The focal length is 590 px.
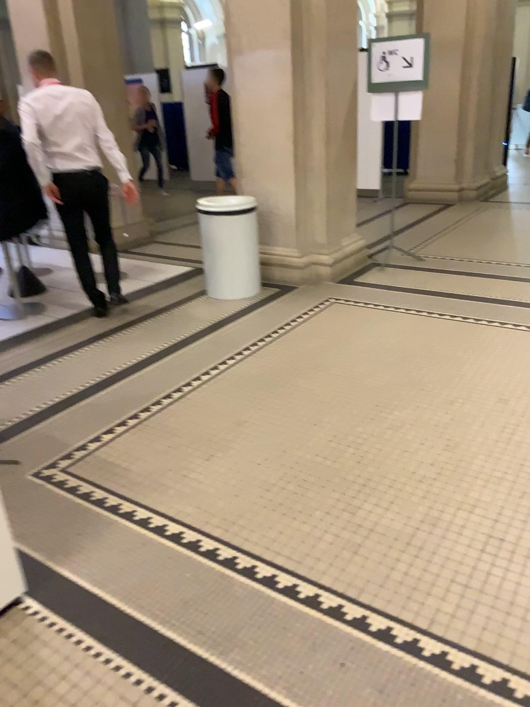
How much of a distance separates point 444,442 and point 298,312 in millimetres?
1850

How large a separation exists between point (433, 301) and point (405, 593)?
285 centimetres

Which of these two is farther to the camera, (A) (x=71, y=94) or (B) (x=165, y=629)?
(A) (x=71, y=94)

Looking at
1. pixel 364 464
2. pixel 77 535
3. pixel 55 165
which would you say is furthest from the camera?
pixel 55 165

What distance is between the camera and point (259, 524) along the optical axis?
7.00 feet

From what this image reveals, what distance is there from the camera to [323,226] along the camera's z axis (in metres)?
4.93

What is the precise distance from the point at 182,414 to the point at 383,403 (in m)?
1.00

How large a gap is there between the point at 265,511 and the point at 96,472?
2.51 feet

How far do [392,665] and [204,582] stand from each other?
62 cm

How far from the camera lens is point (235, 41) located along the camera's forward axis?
4.48 metres

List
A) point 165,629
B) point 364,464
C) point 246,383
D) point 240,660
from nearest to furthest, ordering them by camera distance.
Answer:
point 240,660, point 165,629, point 364,464, point 246,383

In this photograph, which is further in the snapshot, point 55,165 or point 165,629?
point 55,165

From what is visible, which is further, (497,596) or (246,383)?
(246,383)

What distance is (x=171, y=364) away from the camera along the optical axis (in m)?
3.45

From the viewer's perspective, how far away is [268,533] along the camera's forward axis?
209cm

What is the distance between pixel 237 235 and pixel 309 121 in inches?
41.1

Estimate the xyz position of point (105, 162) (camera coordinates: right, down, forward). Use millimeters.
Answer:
(-1095, -1280, 4008)

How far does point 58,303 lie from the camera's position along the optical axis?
4.60 m

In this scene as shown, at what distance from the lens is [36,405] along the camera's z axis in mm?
3068

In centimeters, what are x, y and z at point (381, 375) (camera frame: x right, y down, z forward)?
(63, 13, 321)

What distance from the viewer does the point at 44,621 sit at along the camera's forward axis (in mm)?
1774

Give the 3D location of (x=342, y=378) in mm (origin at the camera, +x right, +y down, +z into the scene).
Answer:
(413, 146, 3199)

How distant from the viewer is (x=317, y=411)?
2.87 m
